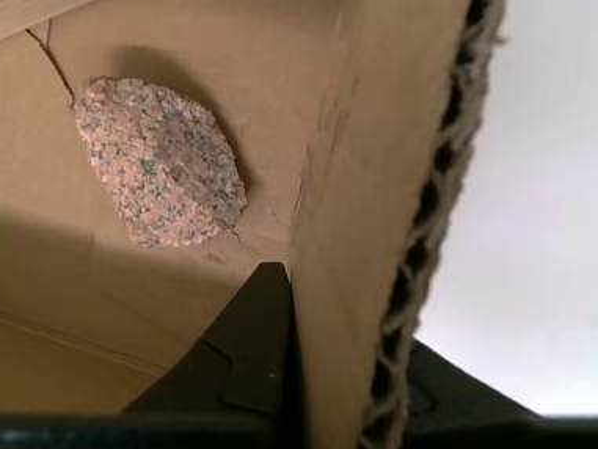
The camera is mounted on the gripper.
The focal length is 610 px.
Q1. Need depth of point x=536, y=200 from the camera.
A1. 25.2 cm

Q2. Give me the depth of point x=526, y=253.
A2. 25.8 cm

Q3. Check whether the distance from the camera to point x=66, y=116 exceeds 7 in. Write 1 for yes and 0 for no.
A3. 1

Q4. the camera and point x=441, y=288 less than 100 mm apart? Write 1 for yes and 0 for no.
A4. 0

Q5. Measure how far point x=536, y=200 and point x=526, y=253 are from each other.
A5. 2.2 cm

